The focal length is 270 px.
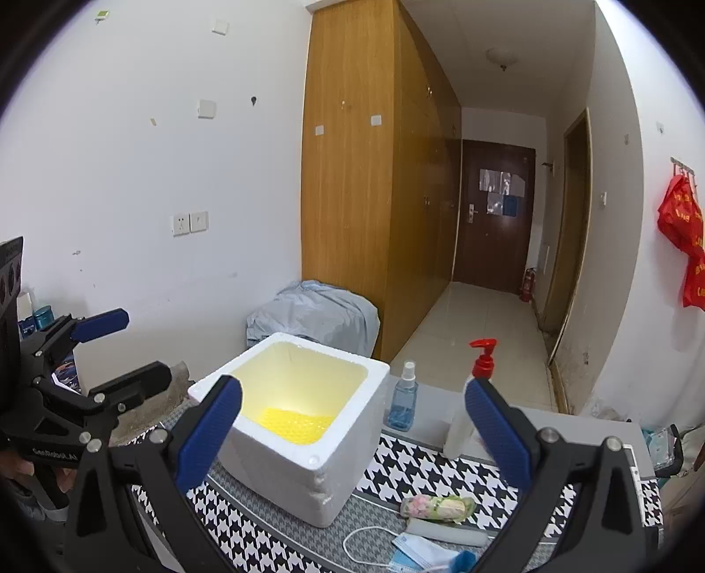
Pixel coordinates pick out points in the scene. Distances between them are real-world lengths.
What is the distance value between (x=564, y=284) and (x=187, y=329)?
2976mm

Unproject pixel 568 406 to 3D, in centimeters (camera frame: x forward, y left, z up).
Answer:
(113.5, -129.1, -63.3)

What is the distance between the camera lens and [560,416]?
1.262ft

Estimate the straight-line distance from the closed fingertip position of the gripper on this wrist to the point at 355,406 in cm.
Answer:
14.1

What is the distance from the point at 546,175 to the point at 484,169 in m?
0.88

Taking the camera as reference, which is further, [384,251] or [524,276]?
[524,276]

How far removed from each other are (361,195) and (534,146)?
3001mm

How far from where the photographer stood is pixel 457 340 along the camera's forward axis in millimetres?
2167

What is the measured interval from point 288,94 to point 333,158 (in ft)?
1.65

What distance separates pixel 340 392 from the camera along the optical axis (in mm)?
347

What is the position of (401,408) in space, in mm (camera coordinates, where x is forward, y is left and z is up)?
(399, -77, -171)

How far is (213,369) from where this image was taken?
122.7 cm

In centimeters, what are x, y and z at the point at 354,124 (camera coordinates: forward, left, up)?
(123.4, -0.6, 94.6)

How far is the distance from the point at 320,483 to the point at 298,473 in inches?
0.83

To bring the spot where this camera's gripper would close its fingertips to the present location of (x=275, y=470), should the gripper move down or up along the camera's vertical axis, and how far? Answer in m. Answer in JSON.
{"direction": "down", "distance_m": 0.122}

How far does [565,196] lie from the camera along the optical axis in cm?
178.9

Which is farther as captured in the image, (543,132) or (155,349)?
(543,132)

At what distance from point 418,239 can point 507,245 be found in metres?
2.10

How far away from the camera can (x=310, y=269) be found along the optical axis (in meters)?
1.69

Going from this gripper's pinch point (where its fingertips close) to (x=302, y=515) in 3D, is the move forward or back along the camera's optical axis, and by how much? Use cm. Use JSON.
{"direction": "forward", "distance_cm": 11.0}

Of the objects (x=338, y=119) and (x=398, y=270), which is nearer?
(x=338, y=119)

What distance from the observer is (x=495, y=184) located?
3.00 metres

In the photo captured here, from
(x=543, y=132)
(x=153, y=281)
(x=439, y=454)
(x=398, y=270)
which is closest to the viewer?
(x=439, y=454)

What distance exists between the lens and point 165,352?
969 mm

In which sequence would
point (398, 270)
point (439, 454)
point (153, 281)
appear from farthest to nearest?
1. point (398, 270)
2. point (153, 281)
3. point (439, 454)

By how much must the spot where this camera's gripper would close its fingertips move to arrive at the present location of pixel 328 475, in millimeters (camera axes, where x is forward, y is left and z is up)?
(69, 23, -116)

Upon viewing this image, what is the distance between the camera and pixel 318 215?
153.0 centimetres
